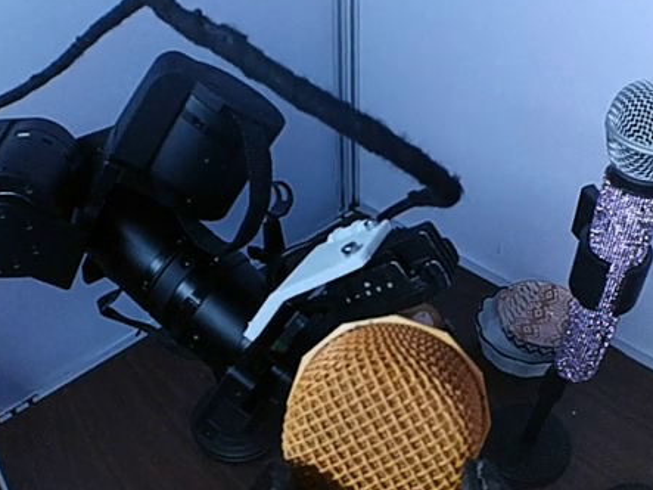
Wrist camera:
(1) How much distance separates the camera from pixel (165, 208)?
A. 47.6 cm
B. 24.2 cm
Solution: B.
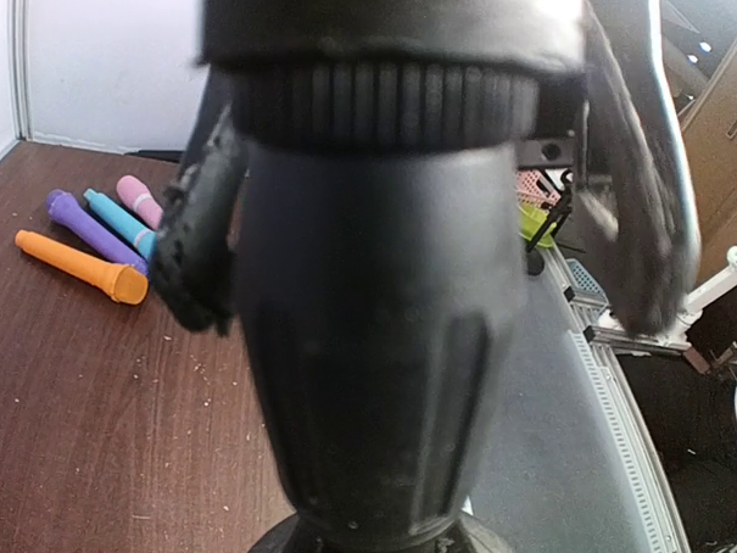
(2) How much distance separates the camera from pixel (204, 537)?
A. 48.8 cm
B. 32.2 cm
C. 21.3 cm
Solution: B.
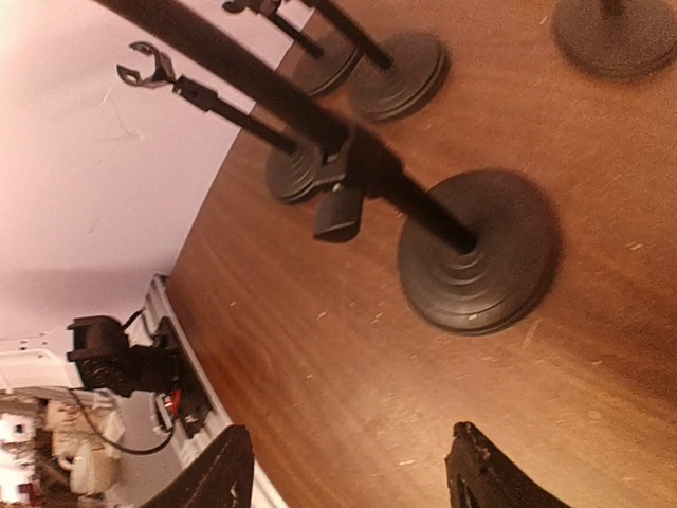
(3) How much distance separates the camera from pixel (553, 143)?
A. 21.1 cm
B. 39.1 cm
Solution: A.
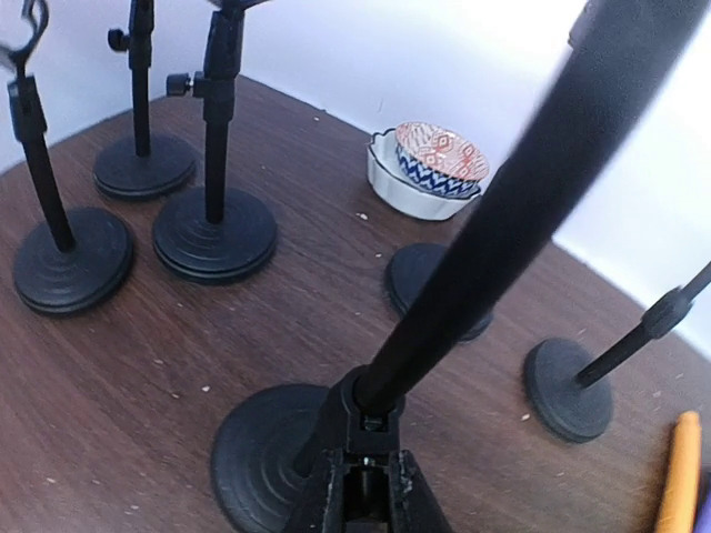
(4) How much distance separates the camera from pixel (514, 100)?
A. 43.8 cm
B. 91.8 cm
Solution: A.
